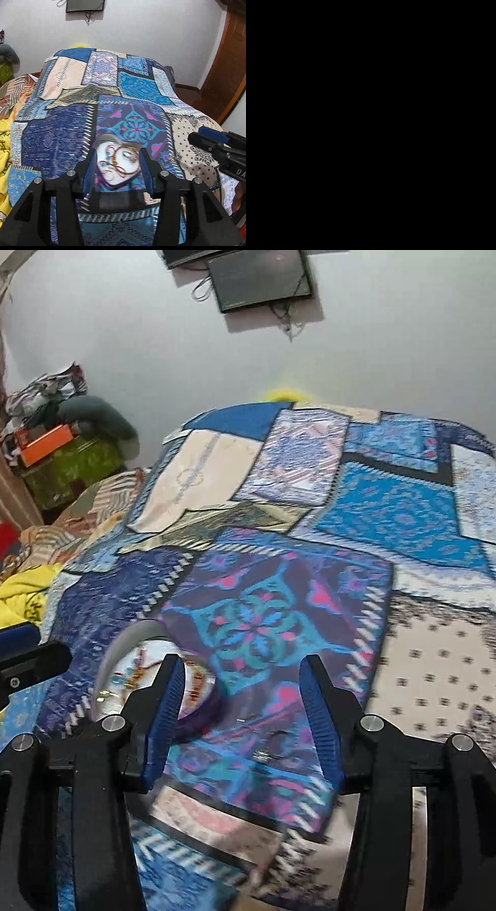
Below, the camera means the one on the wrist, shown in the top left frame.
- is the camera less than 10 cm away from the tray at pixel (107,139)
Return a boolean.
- false
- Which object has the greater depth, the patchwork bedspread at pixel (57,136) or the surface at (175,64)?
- Comparing the surface at (175,64) and the patchwork bedspread at pixel (57,136), the more distant object is the surface at (175,64).
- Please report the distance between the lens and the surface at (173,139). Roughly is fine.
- The surface at (173,139) appears at a camera distance of 29 cm.
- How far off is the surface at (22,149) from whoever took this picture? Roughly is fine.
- In camera coordinates, the surface at (22,149) has a depth of 21 cm.
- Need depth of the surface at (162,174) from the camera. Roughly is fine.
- The camera sees the surface at (162,174) at a depth of 8 cm.
